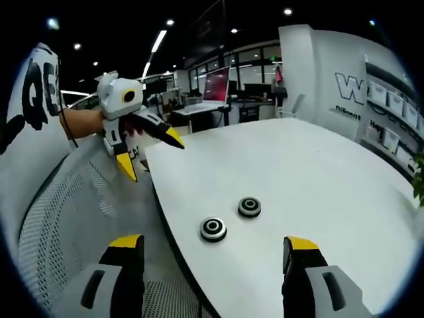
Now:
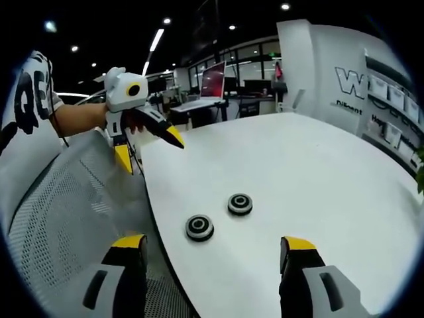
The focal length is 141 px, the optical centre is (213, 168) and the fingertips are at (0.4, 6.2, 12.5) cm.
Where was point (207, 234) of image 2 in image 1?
[221, 235]
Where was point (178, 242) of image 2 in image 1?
[193, 242]
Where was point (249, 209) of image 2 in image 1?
[258, 211]
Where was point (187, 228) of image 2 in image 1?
[201, 230]
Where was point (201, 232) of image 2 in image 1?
[215, 233]
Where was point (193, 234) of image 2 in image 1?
[207, 235]
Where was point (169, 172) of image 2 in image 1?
[175, 175]
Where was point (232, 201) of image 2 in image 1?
[243, 204]
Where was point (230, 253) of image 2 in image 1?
[243, 252]
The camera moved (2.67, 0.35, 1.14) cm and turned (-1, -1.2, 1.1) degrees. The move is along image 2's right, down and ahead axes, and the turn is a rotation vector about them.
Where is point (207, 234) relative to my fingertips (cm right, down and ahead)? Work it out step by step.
Match in image 1: (221, 235)
Lens distortion: too large to triangulate
Depth by eye ≈ 18.3 cm
Right of the camera ≈ -0.9 cm
Down from the camera ≈ 9.3 cm
From the fingertips = (right, down, depth) - fingertips = (-0.9, 9.3, 18.3) - (0.4, 6.2, 12.5) = (-1.3, 3.1, 5.8) cm
Would closing now pinch that exact spot? no
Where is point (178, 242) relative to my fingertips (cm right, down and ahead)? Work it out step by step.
Match in image 1: (193, 242)
Lens distortion: too large to triangulate
Depth by eye ≈ 18.9 cm
Right of the camera ≈ -5.4 cm
Down from the camera ≈ 11.3 cm
From the fingertips = (right, down, depth) - fingertips = (-5.4, 11.3, 18.9) - (0.4, 6.2, 12.5) = (-5.8, 5.1, 6.4) cm
Would closing now pinch that exact spot? no
